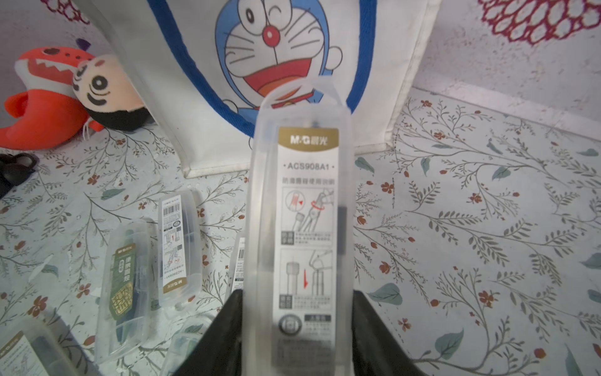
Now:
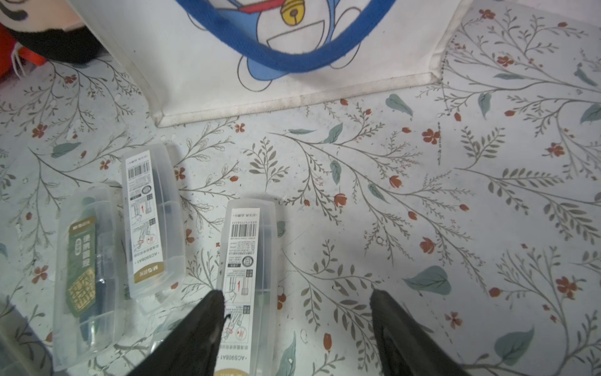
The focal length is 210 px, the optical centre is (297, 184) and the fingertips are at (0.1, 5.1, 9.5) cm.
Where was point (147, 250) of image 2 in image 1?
[174, 268]
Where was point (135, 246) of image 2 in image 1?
[165, 265]
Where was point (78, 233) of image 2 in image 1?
[121, 255]
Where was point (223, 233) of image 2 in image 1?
[231, 258]
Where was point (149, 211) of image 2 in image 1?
[178, 239]
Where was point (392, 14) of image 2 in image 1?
[360, 104]
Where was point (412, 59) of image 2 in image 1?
[372, 134]
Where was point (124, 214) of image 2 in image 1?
[156, 242]
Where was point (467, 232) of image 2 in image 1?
[414, 257]
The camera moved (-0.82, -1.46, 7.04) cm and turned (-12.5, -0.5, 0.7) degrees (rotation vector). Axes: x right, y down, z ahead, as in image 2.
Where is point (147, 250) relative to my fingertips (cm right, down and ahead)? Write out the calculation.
Match in image 1: (174, 268)
Lens distortion: small
Corrected for the turn = (174, 268) rotated by (12.5, 0.5, -0.7) degrees = (184, 219)
Parallax in x = 184 - 147 = 37 px
Pixels from centre = 184 - 297 = -113 px
Depth = (focal length * move right - pixels from centre * move ahead) / parallax = (210 * (-0.82) - (-113) * 7.04) / 37 = (-172.2 - (-795.52)) / 37 = 623.32 / 37 = 16.8 cm
Right of the camera ~ -12.0 cm
Down from the camera ~ 4.9 cm
From the fingertips = (right, down, depth) - fingertips = (-12.0, 4.9, 16.8) - (0.1, 5.1, 9.5) = (-12.1, -0.2, 7.3) cm
Between the fingers? no
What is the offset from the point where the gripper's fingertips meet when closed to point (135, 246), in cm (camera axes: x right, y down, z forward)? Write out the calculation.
Match in image 1: (165, 265)
Lens distortion: small
Corrected for the turn = (165, 265) rotated by (12.5, 0.5, -0.7) degrees = (176, 217)
Parallax in x = 176 - 135 = 41 px
Pixels from centre = 176 - 297 = -121 px
Depth = (focal length * move right - pixels from centre * move ahead) / parallax = (210 * (-0.82) - (-121) * 7.04) / 41 = (-172.2 - (-851.84)) / 41 = 679.64 / 41 = 16.6 cm
Right of the camera ~ -12.8 cm
Down from the camera ~ 4.6 cm
From the fingertips = (right, down, depth) - fingertips = (-12.8, 4.6, 16.6) - (0.1, 5.1, 9.5) = (-12.9, -0.5, 7.1) cm
Between the fingers? no
